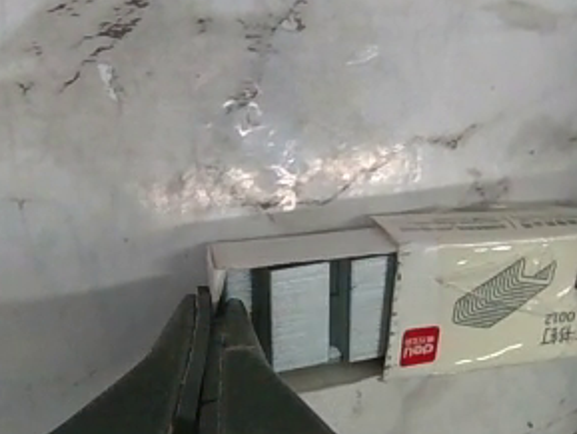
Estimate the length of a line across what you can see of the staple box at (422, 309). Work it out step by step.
Physical size ≈ 3.3 cm
Edges: (415, 214), (427, 373)
Apparent size = sqrt((427 - 415)^2 + (373 - 214)^2) = 159 px
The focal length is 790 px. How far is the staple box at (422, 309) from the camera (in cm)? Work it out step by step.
Distance = focal length * physical size / apparent size = 790 * 3.3 / 159 = 16.4 cm
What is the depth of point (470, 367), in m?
0.17
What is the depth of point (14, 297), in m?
0.14
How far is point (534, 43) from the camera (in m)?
0.17
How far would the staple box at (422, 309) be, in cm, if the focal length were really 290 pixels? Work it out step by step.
Distance = focal length * physical size / apparent size = 290 * 3.3 / 159 = 6.0 cm
